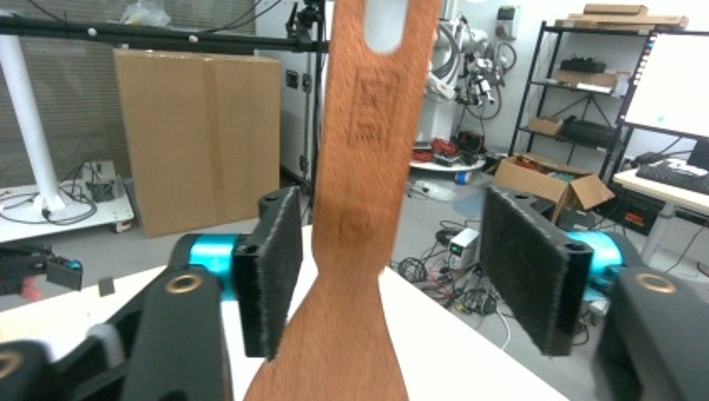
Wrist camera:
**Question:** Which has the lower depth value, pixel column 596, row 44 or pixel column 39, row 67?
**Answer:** Pixel column 39, row 67 is nearer the lens.

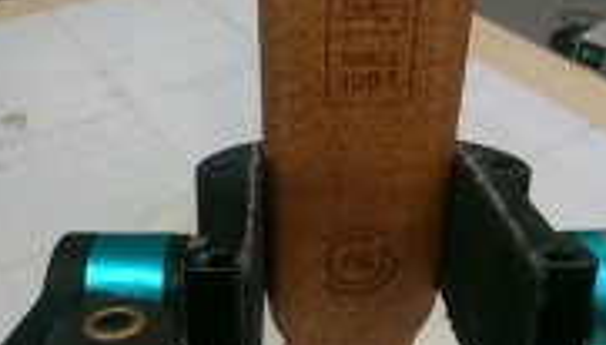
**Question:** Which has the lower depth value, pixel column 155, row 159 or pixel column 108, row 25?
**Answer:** Pixel column 155, row 159 is nearer the lens.

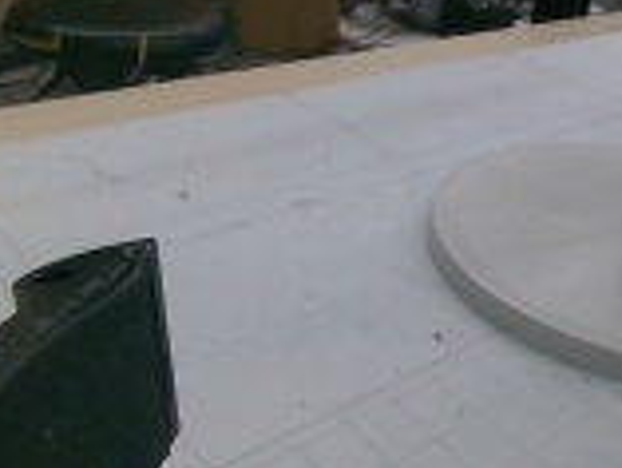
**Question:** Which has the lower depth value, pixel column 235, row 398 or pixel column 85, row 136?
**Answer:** Pixel column 235, row 398 is nearer the lens.

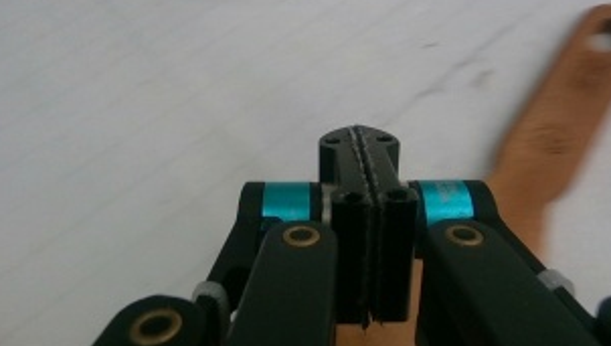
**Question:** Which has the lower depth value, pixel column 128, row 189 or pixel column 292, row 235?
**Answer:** Pixel column 292, row 235 is nearer the lens.

